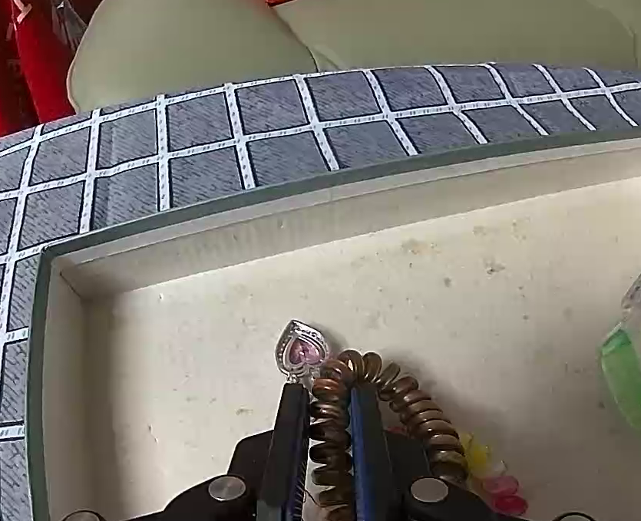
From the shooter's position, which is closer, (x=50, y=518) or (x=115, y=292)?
(x=50, y=518)

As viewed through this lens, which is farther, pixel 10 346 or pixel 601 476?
pixel 10 346

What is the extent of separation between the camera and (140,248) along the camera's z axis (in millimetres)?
157

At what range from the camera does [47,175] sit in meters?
0.217

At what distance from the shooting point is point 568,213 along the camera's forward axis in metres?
0.191

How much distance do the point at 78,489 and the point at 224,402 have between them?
5.5cm

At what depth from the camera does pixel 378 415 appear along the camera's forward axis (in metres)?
0.098

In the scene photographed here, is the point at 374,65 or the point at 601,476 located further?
the point at 374,65

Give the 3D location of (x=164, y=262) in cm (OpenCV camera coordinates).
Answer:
(-5.6, 0.0, 16.5)

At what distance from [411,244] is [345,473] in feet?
0.315

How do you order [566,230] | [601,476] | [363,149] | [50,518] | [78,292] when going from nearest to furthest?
[50,518]
[601,476]
[78,292]
[566,230]
[363,149]

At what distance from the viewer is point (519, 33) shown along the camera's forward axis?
493mm

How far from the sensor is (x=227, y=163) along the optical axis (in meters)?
0.220

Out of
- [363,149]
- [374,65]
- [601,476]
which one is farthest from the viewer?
[374,65]

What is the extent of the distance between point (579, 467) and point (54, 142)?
290 millimetres

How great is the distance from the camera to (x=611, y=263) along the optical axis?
17.5 cm

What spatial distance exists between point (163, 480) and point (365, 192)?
11.9cm

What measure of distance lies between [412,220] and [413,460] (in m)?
0.114

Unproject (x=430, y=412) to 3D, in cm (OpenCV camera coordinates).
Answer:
(3.0, 4.1, 12.1)

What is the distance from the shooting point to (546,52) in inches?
18.92

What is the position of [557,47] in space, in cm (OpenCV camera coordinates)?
(28.9, -26.5, 48.8)

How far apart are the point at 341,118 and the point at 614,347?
171mm

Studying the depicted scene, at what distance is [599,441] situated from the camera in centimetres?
13.0
